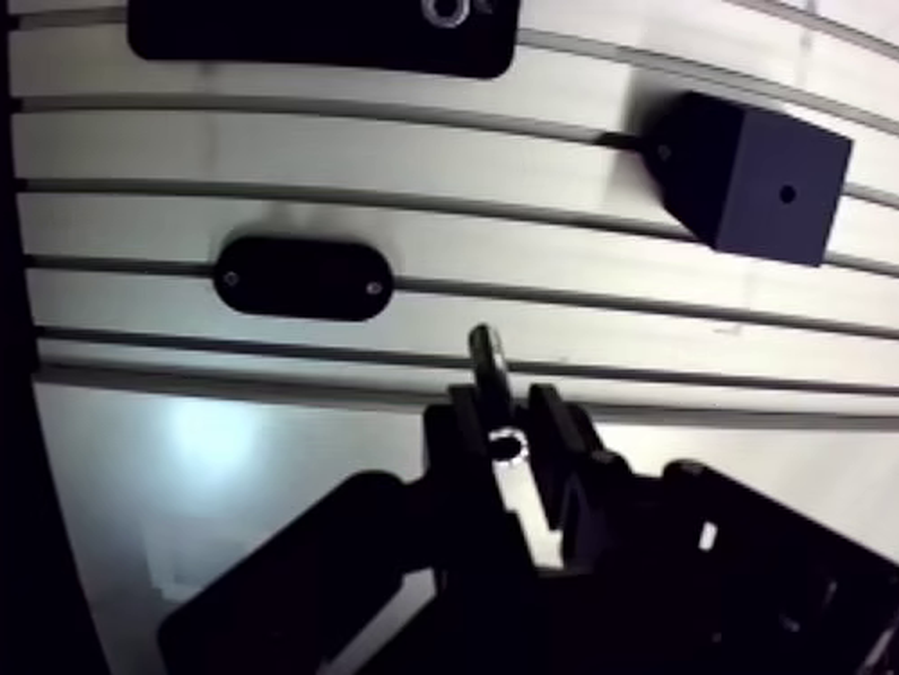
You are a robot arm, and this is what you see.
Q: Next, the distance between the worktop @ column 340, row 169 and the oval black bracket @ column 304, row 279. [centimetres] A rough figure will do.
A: ~6 cm
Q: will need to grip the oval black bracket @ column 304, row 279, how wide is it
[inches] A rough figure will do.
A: ~2 in
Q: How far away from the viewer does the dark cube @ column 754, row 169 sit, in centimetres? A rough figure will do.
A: ~30 cm
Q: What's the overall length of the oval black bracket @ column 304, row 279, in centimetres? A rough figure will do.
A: ~11 cm
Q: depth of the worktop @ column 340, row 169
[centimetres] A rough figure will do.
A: ~37 cm
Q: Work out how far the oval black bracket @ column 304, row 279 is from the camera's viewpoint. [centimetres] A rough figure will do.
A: ~38 cm
